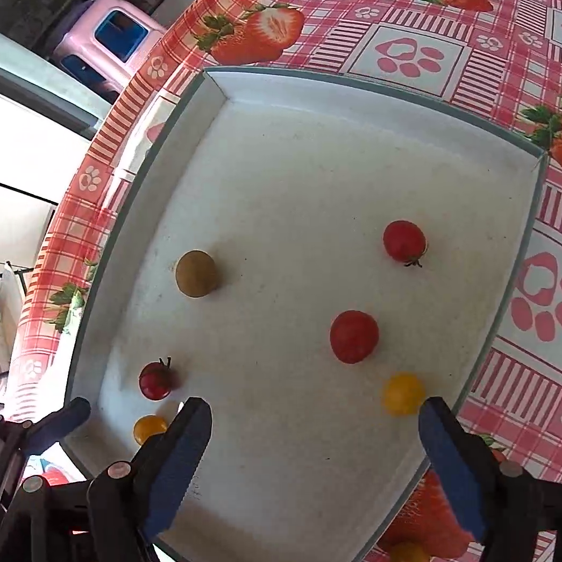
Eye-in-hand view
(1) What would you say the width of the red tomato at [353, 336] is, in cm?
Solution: 2.2 centimeters.
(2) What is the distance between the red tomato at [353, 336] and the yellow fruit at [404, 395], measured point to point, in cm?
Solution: 3.6 centimeters.
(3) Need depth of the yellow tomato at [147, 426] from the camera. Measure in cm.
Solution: 17.4 centimeters.
